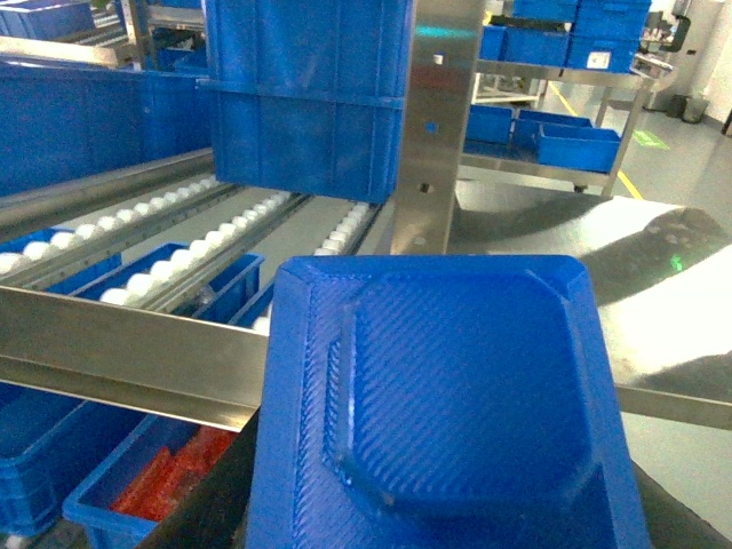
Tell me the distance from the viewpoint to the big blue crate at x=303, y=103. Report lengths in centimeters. 75.7 cm.
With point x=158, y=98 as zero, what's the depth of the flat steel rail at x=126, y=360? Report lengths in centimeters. -46.6 cm.
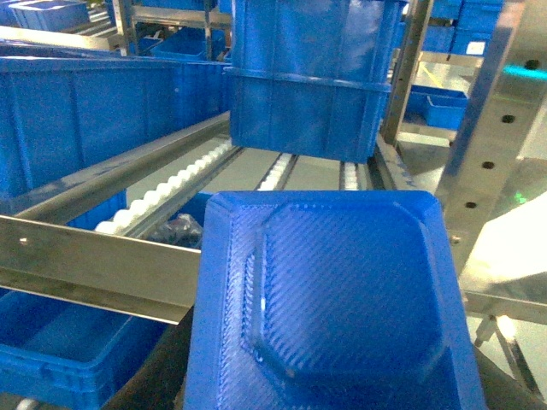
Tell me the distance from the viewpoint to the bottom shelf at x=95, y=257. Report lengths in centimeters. 36.1 cm.
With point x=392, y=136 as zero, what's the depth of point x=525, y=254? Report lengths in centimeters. -41.3 cm.
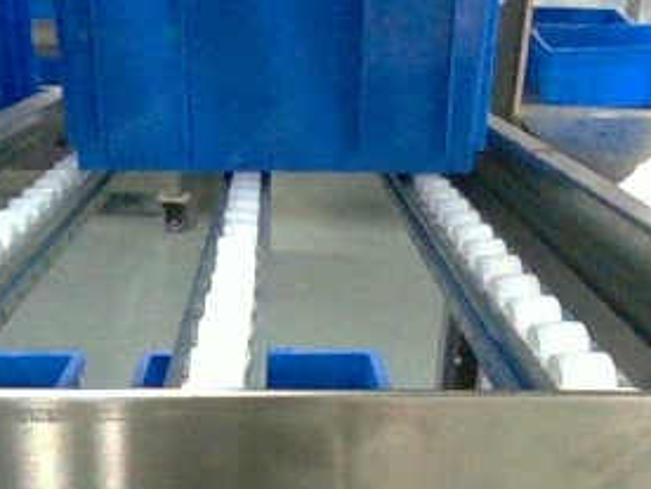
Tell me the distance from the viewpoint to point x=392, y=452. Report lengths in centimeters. 27.4 cm.
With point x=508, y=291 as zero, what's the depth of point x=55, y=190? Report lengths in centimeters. 21.7 cm.
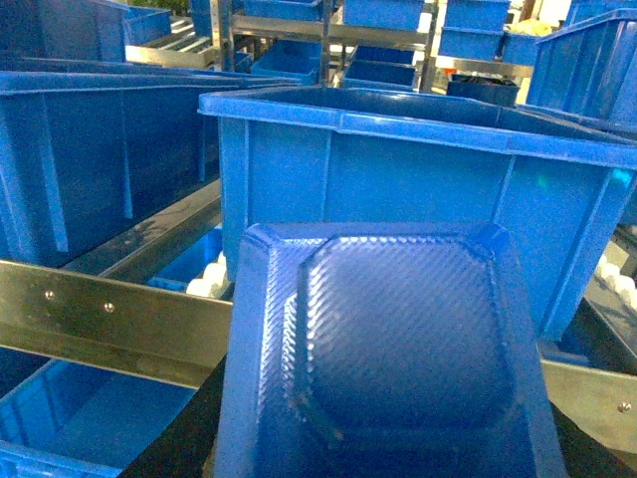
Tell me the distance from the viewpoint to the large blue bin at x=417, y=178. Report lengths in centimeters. 30.1 cm.
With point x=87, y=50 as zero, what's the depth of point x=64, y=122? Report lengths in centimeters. -72.3 cm.
